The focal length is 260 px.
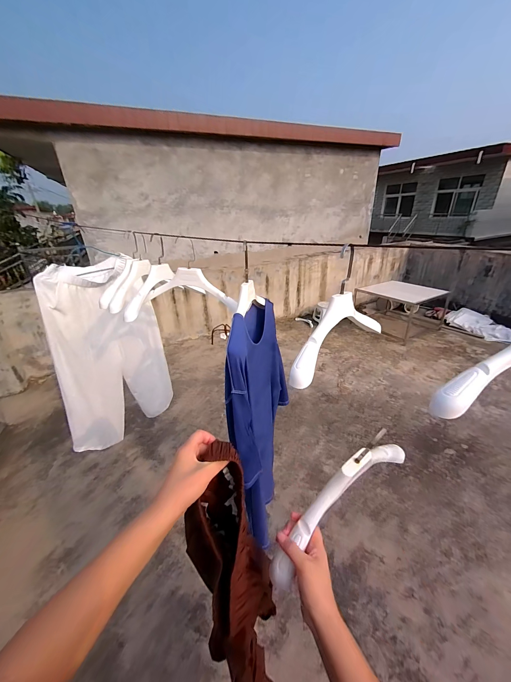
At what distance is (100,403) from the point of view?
132.4cm

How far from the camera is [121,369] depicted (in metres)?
1.36

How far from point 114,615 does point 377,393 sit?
2.33 meters

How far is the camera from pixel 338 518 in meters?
1.48

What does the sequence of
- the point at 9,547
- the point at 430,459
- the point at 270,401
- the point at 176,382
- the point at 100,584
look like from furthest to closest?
1. the point at 176,382
2. the point at 430,459
3. the point at 9,547
4. the point at 270,401
5. the point at 100,584

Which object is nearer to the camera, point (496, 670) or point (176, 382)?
point (496, 670)

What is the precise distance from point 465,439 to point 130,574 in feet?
7.84

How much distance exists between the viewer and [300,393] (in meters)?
2.43

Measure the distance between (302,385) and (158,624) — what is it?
140.5 cm

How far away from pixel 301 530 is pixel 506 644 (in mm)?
1574

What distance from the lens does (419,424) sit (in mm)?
2082

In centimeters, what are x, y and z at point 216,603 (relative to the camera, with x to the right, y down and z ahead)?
(-5.9, 39.2, 38.9)

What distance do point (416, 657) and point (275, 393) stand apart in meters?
1.16

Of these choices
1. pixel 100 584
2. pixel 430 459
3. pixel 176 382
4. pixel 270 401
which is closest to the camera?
pixel 100 584

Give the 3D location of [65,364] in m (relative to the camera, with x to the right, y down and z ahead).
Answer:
(-0.856, 0.105, 1.172)

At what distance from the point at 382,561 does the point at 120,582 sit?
1.50 metres

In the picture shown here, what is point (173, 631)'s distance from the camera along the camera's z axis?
109.0 centimetres

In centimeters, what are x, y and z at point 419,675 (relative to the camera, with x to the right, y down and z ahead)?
(61.0, 124.4, 96.6)

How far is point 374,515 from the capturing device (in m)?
1.48

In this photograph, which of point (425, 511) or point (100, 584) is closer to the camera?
point (100, 584)

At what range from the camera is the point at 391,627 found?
108.3cm

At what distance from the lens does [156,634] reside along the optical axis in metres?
1.08

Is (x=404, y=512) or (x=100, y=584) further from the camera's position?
(x=404, y=512)
